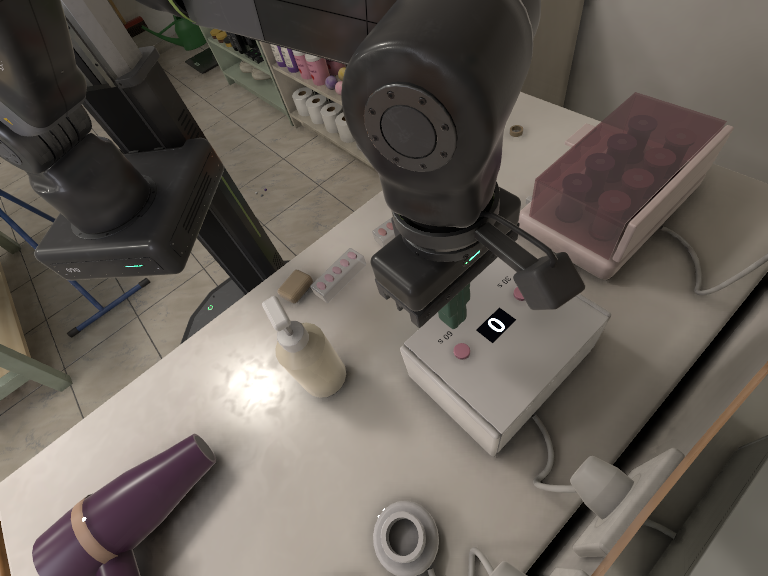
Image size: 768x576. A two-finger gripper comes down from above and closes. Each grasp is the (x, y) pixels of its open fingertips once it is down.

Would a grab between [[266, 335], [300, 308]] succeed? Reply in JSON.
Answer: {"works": true}

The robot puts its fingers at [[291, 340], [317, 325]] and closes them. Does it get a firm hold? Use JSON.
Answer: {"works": false, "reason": "finger_hits_object"}

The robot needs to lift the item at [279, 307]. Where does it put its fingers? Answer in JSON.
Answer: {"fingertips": [[269, 335], [302, 315]]}

